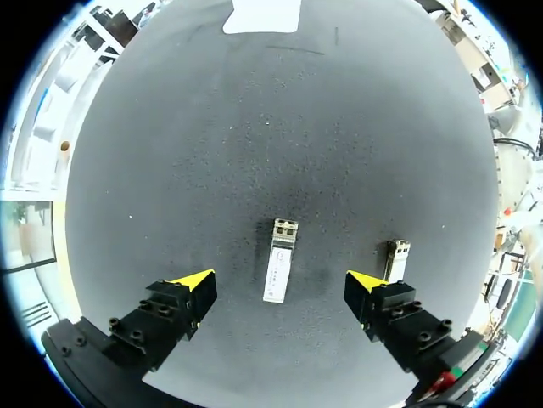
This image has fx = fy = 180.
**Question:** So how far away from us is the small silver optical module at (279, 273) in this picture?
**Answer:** Close to 10.9 cm.

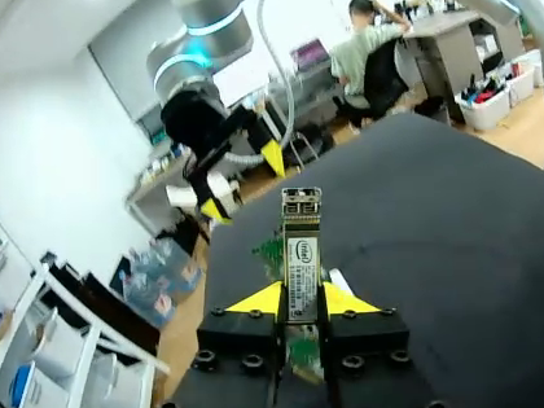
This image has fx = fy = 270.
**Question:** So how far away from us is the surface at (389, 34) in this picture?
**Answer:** Close to 140.2 cm.

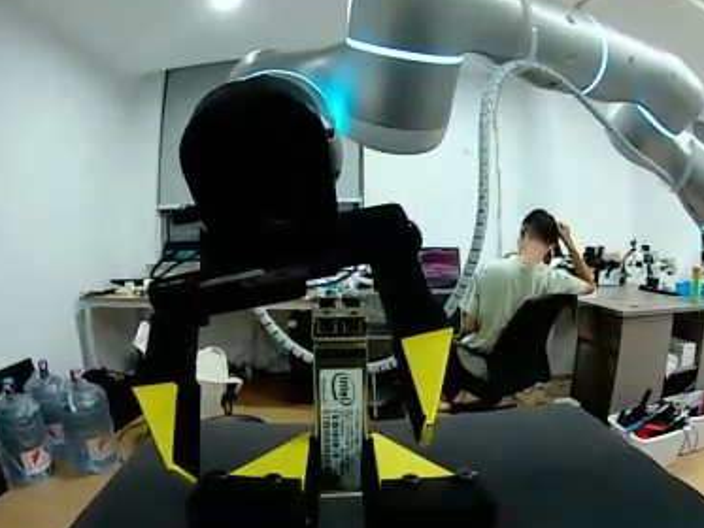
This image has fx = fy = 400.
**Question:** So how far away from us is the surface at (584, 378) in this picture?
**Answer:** Close to 174.5 cm.

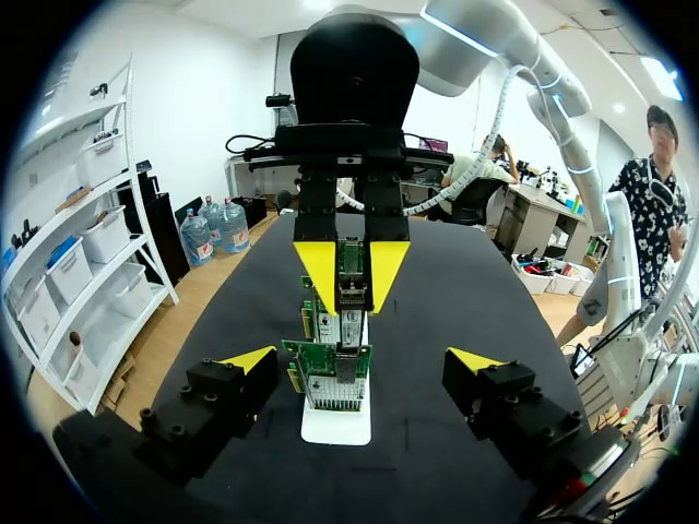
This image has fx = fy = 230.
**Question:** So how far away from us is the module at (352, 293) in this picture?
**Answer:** Close to 11.0 cm.

